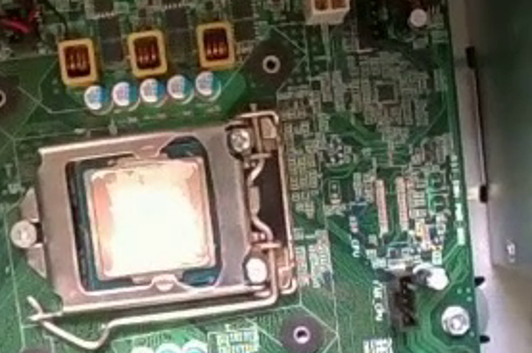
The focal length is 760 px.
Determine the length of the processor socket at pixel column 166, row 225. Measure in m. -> Around 0.073 m
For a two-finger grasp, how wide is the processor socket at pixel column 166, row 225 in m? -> Around 0.051 m
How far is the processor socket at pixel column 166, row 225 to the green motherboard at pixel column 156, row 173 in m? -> Around 0.014 m
